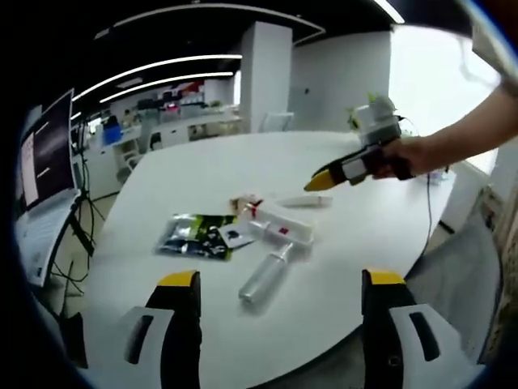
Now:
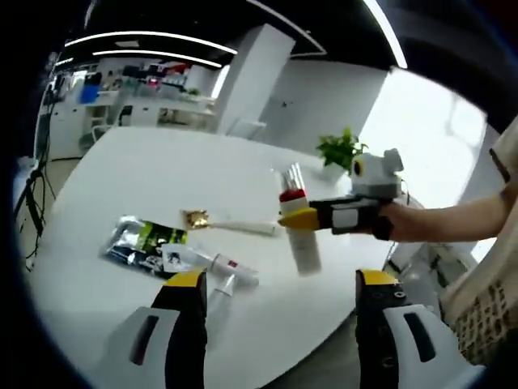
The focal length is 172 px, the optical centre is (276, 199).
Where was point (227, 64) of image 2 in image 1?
[237, 70]
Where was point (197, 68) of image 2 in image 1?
[210, 82]
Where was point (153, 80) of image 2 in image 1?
[171, 105]
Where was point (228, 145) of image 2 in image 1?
[263, 139]
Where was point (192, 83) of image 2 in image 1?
[210, 96]
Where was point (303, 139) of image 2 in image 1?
[334, 120]
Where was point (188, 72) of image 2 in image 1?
[203, 88]
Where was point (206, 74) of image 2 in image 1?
[222, 85]
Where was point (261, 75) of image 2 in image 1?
[274, 70]
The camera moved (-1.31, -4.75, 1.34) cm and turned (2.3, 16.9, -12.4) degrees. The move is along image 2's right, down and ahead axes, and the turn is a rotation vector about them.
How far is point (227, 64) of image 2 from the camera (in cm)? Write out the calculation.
Same point in image 1: (237, 70)
Lens distortion: too large to triangulate
Depth ≈ 399.0 cm
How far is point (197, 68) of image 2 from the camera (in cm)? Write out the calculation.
Same point in image 1: (210, 82)
Lens distortion: too large to triangulate
Depth ≈ 372.4 cm
